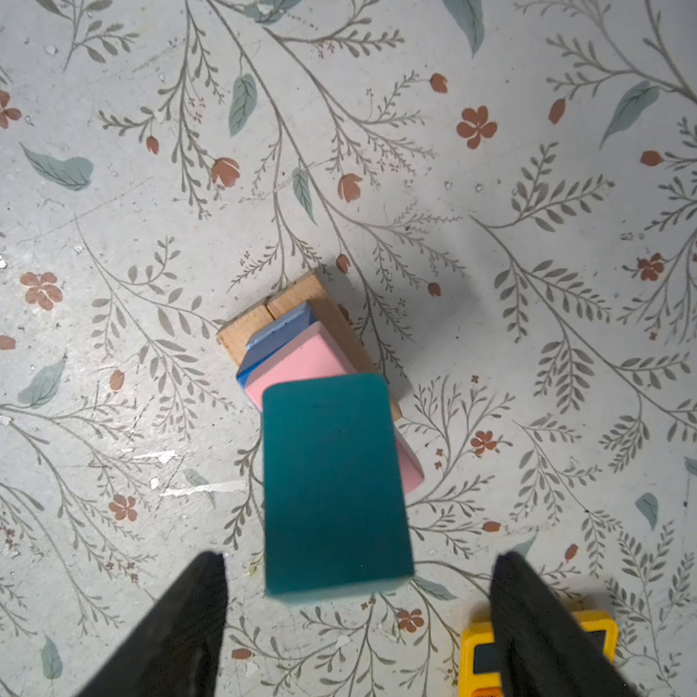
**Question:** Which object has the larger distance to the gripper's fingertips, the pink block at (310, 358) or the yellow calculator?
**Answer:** the yellow calculator

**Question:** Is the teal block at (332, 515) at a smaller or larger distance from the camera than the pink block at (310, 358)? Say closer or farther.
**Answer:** closer

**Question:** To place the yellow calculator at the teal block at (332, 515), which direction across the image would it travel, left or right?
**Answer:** left

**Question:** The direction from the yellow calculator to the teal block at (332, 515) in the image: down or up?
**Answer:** up

